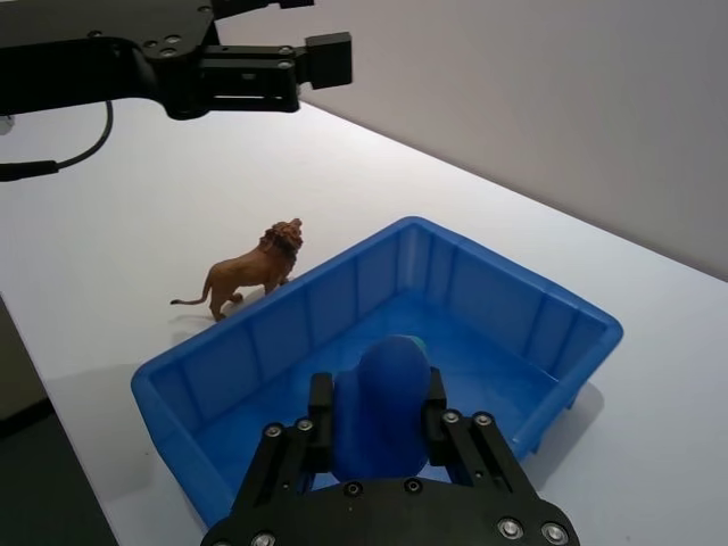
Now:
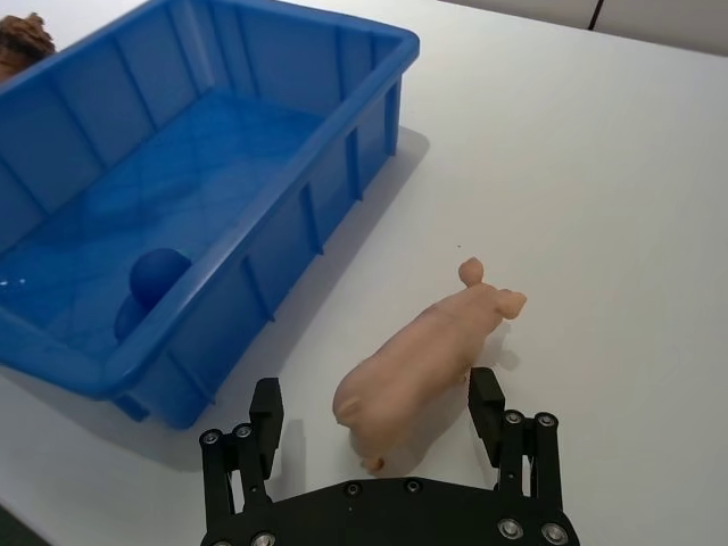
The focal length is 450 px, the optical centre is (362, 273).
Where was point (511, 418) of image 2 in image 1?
on the gripper
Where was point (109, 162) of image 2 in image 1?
[317, 344]
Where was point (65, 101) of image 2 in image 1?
[308, 302]
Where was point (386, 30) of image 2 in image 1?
[593, 312]
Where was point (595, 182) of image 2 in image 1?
out of view
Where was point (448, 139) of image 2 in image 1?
[623, 402]
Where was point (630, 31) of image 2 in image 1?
out of view
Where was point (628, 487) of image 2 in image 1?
out of view
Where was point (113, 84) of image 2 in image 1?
[342, 288]
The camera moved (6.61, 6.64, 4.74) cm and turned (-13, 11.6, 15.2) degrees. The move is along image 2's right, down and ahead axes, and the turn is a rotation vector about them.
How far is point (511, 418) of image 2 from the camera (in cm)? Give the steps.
In image 1: it moves with the camera, so can't triangulate
Depth ≈ 14.9 cm
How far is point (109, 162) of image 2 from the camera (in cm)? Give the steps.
In image 1: (317, 344)
Lens distortion: small
With the camera's turn undone = (317, 344) rotated by (13, -11.6, -15.2) degrees = (231, 265)
Disparity in x = 231 - 109 = 122 px
Pixels from centre = 231 - 362 = -131 px
Depth = (focal length · move right - pixels from centre · move ahead) / disparity = (450 · 6.61 - (-131) · 4.74) / 122 = (2974.5 - (-620.94)) / 122 = 3595.44 / 122 = 29.5 cm
